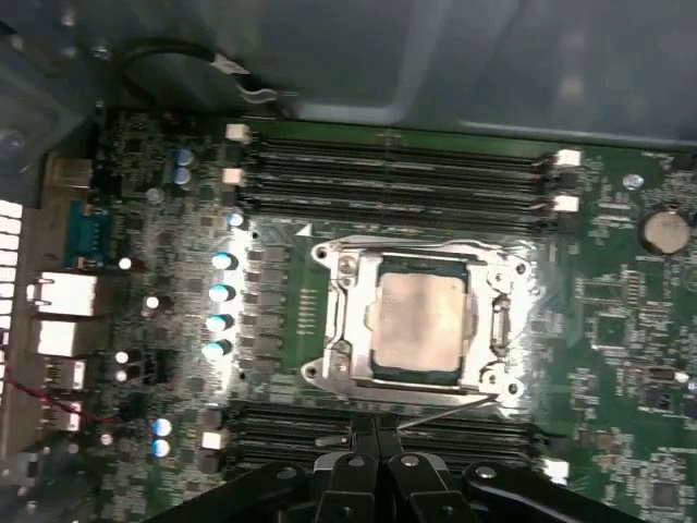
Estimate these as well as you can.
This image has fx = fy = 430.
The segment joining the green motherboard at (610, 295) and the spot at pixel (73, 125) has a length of 24.0cm.
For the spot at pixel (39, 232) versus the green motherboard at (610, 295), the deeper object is the green motherboard at (610, 295).
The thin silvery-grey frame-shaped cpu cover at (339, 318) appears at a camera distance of 19.8cm.
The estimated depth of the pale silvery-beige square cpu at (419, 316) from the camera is 19.5cm.
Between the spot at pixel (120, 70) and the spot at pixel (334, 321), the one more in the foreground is the spot at pixel (120, 70).
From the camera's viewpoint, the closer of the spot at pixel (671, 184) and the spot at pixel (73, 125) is the spot at pixel (73, 125).
